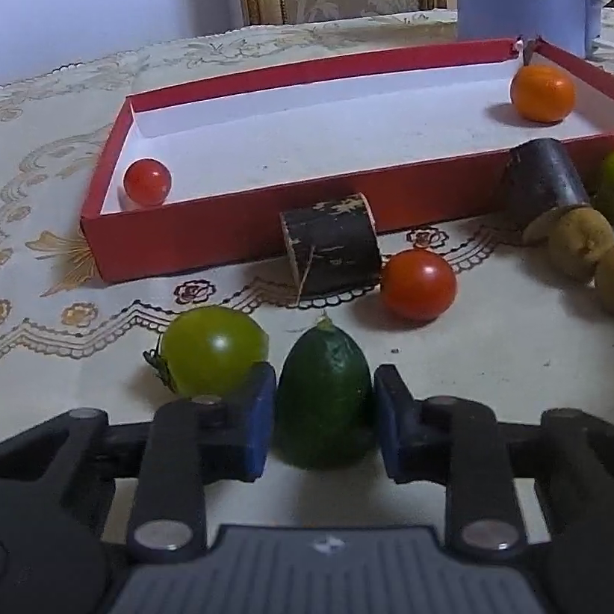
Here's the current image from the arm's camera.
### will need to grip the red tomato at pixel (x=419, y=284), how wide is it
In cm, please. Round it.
About 3 cm across.

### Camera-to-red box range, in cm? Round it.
Its depth is about 35 cm.

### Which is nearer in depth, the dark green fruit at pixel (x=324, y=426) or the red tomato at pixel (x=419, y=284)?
The closer one is the dark green fruit.

